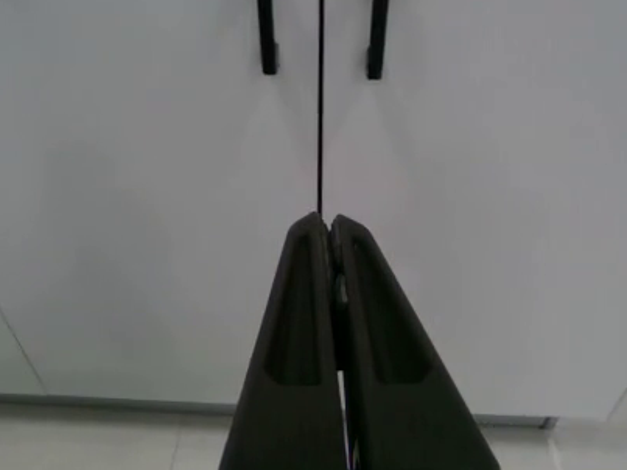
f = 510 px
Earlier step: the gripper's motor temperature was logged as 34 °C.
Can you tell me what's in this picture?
A dark two-fingered gripper points at a pair of pale doors with black handles, above a light-coloured floor.
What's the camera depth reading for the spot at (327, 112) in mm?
The depth is 406 mm.
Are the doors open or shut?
Shut
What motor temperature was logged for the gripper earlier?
34 °C
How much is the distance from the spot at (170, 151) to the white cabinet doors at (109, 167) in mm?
About 62 mm apart.
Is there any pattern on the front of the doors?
No, they're plain
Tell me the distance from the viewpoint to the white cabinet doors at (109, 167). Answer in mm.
Depth: 454 mm.
